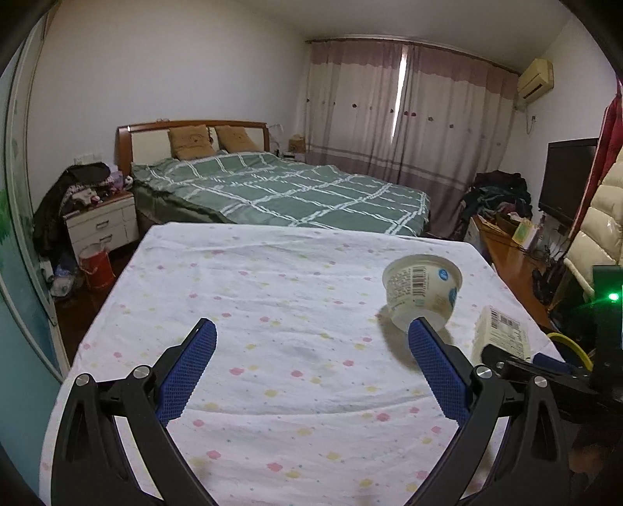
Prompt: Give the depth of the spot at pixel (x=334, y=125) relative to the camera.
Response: 3024mm or so.

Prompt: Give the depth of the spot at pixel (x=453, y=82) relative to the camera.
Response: 2005mm or so.

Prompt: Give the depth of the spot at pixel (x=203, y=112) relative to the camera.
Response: 2024mm or so.

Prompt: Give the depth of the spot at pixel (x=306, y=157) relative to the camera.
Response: 3376mm or so.

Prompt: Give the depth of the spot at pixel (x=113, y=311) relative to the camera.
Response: 200mm or so.

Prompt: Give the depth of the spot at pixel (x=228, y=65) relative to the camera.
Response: 1959mm or so.

